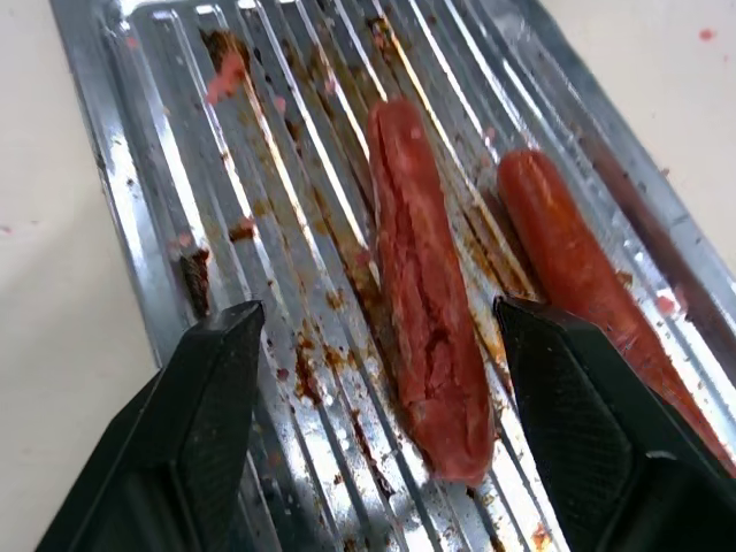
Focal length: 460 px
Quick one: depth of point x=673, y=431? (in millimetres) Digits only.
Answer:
55
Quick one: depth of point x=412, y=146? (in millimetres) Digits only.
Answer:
125
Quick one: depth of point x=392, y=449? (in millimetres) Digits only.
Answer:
110
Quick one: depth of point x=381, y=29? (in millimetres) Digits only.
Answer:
159
